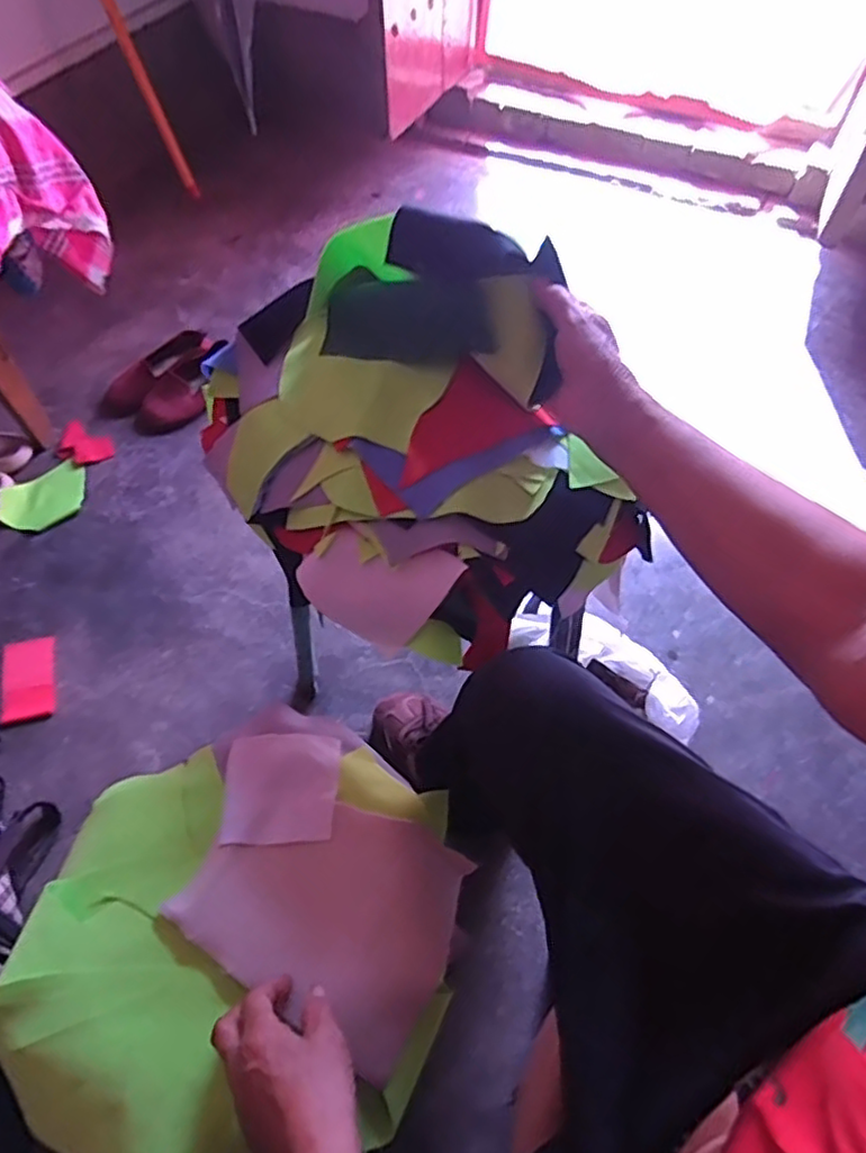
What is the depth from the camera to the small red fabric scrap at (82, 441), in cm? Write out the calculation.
Edge pixels: (63, 430), (113, 457)
True size across the view: about 9.2 cm
Size in pixels = sqrt((113 - 63)^2 + (457 - 430)^2) = 57 px
Focal length: about 690 px
Depth = focal length * true size / size in pixels = 690 * 9.2 / 57 = 111.4 cm
